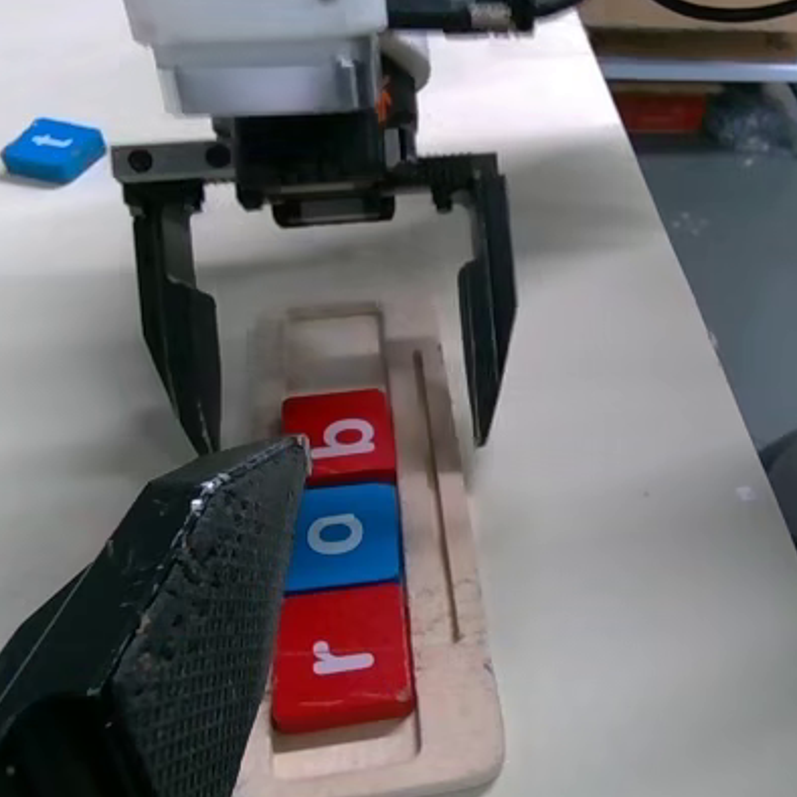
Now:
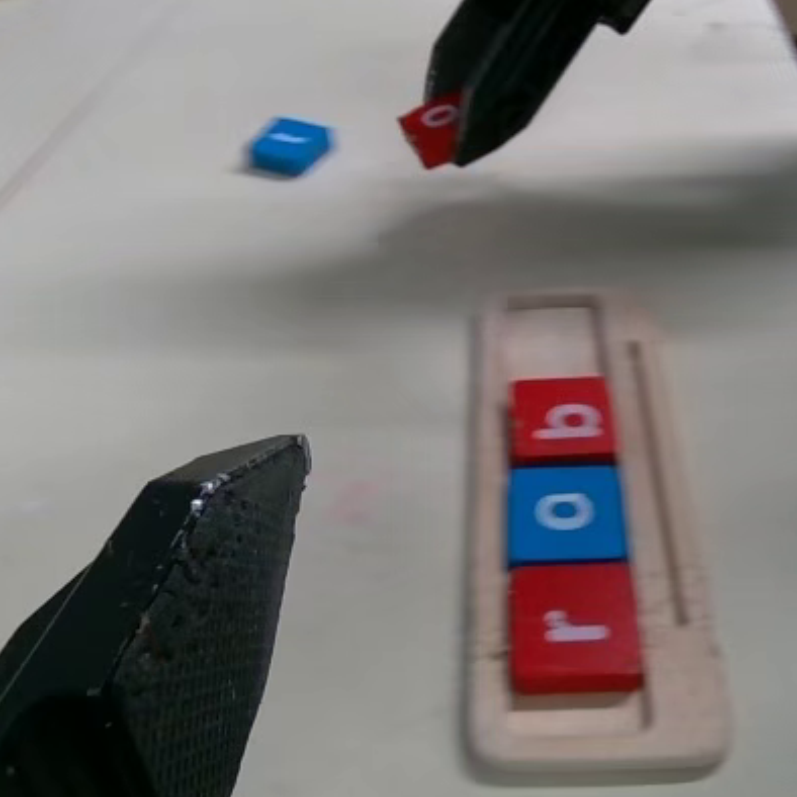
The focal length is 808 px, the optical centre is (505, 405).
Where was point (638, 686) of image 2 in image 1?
[410, 711]
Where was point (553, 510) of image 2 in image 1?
[324, 534]
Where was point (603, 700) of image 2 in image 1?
[374, 730]
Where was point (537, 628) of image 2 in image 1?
[303, 661]
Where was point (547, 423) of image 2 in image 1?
[321, 441]
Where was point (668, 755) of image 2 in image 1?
[437, 781]
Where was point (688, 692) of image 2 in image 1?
[460, 712]
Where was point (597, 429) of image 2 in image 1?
[372, 444]
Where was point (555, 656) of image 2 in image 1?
[320, 690]
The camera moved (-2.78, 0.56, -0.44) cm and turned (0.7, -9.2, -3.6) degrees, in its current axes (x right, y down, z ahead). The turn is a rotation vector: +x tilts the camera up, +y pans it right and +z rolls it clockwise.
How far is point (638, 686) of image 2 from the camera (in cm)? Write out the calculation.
Same point in image 1: (410, 711)
Lens distortion: small
Corrected for the turn = (410, 711) rotated by (-0.7, 9.2, 3.6) degrees = (521, 717)
Parallax in x = 521 - 638 = -117 px
Pixels from centre = 521 - 505 = 16 px
Depth = (focal length * move right - pixels from centre * move ahead) / parallax = (808 * (-2.78) - 16 * (-0.44)) / (-117) = (-2246.24 - (-7.04)) / (-117) = -2239.2 / (-117) = 19.1 cm
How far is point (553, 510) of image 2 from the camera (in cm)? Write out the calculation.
Same point in image 1: (324, 534)
Lens distortion: small
Corrected for the turn = (324, 534) rotated by (-0.7, 9.2, 3.6) degrees = (449, 534)
Parallax in x = 449 - 553 = -104 px
Pixels from centre = 449 - 505 = -56 px
Depth = (focal length * move right - pixels from centre * move ahead) / parallax = (808 * (-2.78) - (-56) * (-0.44)) / (-104) = (-2246.24 - 24.64) / (-104) = -2270.88 / (-104) = 21.8 cm
